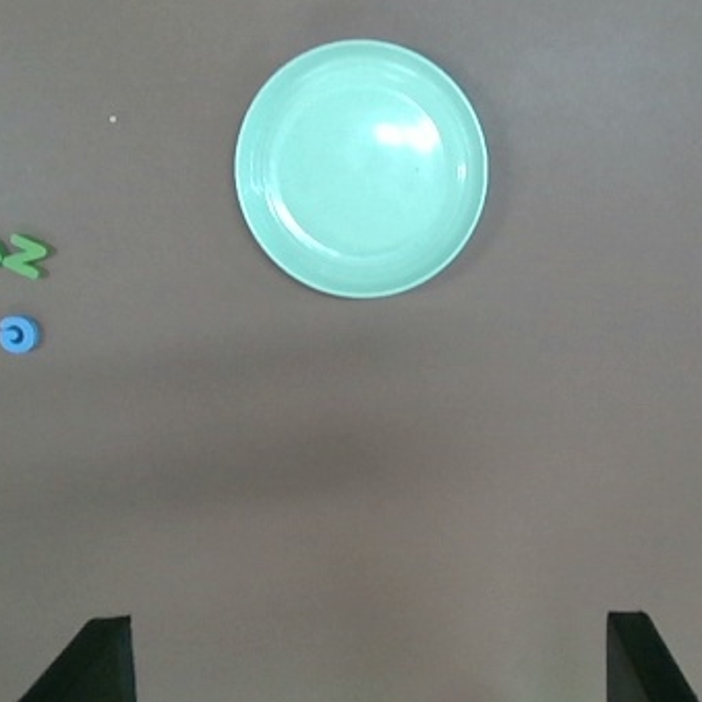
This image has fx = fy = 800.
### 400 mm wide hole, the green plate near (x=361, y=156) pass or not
yes

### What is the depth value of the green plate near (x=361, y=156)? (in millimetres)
Estimated at 648 mm.

